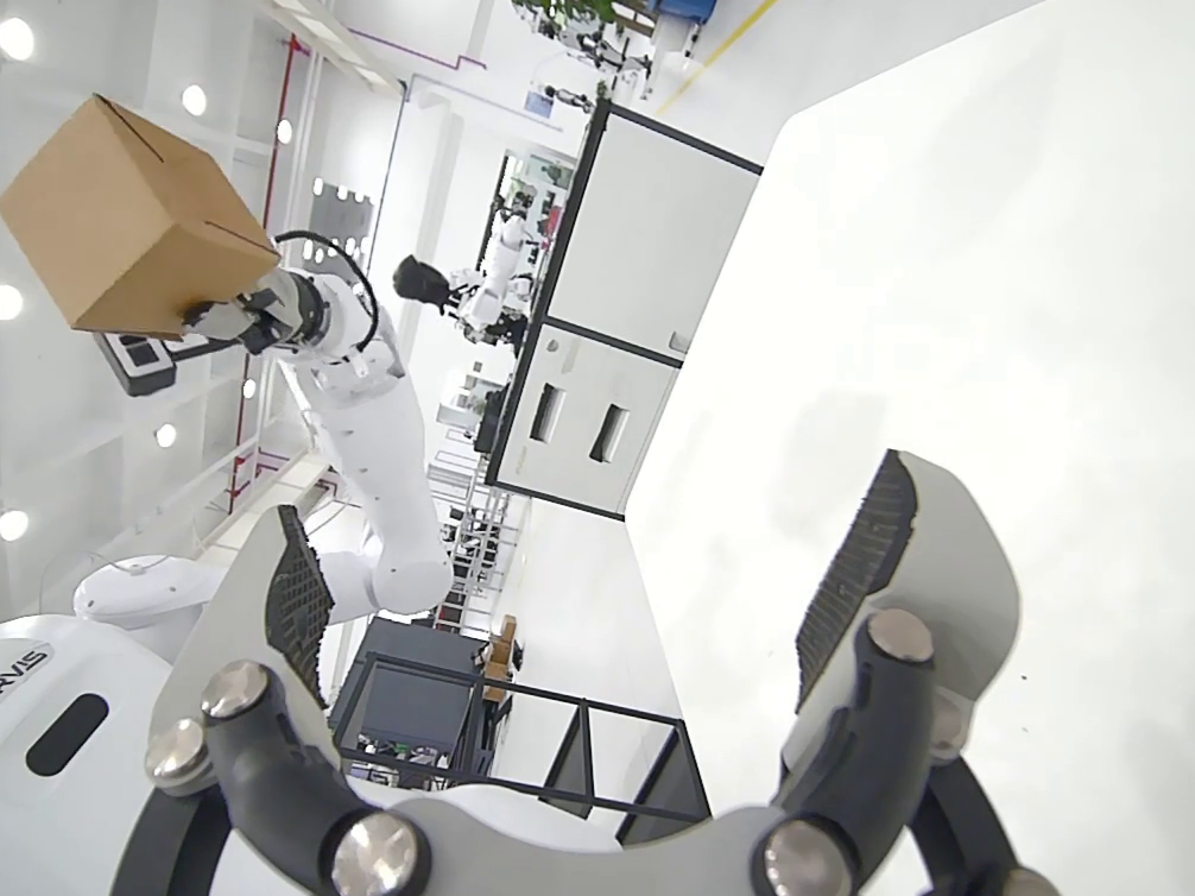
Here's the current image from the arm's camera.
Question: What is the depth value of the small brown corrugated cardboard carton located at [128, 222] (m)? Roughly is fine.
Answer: 0.26 m.

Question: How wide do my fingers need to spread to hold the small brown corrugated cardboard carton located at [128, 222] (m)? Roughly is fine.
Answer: 0.11 m.

